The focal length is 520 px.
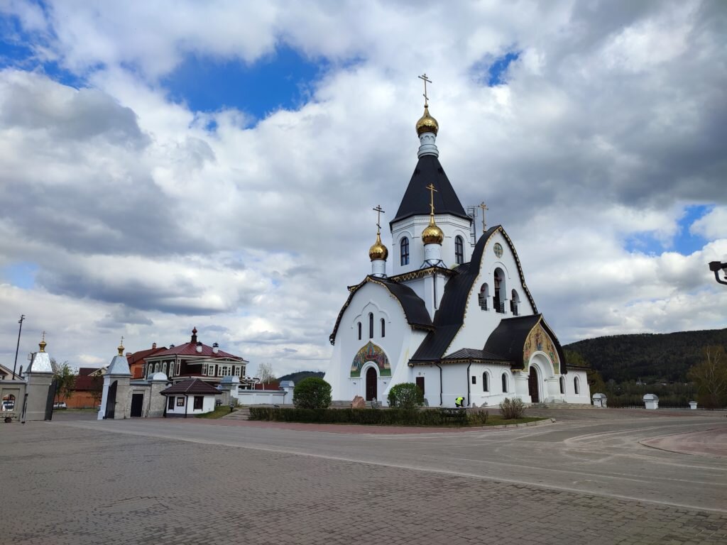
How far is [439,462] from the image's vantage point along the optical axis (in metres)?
9.57

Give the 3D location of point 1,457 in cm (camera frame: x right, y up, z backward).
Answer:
(-822, -419, -1168)

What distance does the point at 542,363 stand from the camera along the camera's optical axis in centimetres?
3078

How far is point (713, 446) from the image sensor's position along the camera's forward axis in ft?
38.5

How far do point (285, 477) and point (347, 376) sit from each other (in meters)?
25.7

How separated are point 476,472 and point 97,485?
19.2 feet

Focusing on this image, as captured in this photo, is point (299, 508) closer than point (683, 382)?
Yes

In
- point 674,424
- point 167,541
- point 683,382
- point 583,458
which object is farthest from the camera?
point 683,382

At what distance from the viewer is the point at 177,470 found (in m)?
9.16

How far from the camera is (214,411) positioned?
3198 centimetres

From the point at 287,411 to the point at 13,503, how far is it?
17782mm

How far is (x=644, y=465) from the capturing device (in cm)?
897

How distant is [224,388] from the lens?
36.1 meters

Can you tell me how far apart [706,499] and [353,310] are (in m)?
28.5

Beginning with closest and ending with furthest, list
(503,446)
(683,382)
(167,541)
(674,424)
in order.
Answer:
(167,541) < (503,446) < (674,424) < (683,382)

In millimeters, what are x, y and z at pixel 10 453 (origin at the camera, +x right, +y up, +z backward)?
(-8509, -4370, -12414)

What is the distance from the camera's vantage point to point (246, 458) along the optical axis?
10570 mm

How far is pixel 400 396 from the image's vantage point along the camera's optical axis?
2317cm

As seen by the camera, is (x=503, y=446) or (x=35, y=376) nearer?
(x=503, y=446)

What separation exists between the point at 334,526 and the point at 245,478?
3.28 meters

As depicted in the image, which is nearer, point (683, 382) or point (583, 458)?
point (583, 458)

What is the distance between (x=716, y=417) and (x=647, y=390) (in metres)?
46.7

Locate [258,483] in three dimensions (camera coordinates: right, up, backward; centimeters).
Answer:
(-156, -313, -764)
